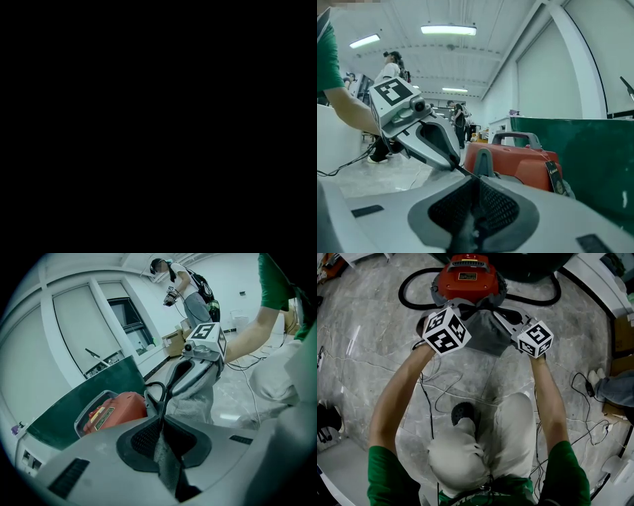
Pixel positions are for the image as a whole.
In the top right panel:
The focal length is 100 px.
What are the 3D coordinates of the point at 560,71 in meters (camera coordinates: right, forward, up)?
(1.256, 1.142, 0.813)

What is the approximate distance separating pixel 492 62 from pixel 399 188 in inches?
152.23

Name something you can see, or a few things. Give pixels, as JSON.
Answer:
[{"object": "dark green panel", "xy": [599, 162]}]

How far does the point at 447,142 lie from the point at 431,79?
17.085ft

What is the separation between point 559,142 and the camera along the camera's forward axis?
41.6 cm

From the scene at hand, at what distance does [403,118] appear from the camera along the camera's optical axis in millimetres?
150

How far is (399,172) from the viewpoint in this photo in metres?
0.88

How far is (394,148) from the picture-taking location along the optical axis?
0.16 m

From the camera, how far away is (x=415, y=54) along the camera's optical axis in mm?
2707

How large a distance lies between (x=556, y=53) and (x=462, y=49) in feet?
7.89

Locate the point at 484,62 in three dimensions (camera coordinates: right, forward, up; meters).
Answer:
(0.302, 3.225, 2.219)

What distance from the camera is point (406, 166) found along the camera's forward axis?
1090 millimetres

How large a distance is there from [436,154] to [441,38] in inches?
129.73

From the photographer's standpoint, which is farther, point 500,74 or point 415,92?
point 500,74

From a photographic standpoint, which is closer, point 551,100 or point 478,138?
point 551,100

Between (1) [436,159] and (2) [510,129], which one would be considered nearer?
(1) [436,159]

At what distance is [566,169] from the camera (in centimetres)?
37.8

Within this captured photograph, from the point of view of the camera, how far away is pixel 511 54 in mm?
2463
